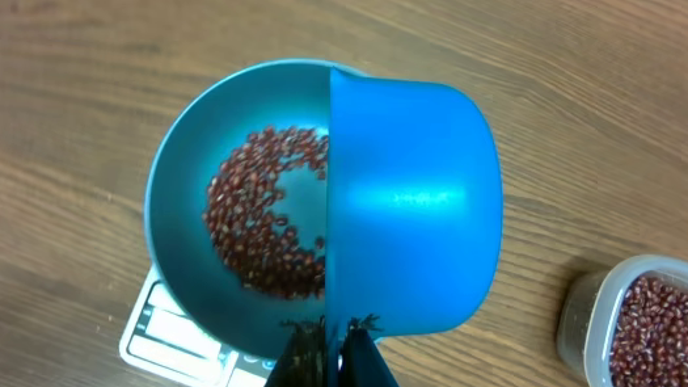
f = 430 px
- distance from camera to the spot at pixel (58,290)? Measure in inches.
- ~11.9 in.
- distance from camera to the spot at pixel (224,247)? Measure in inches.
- ~10.8 in.
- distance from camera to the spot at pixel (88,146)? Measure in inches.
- ~12.3 in.
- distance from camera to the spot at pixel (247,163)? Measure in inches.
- ~11.2 in.
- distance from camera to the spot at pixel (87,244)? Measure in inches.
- ~12.1 in.
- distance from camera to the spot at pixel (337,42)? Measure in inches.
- ~13.7 in.
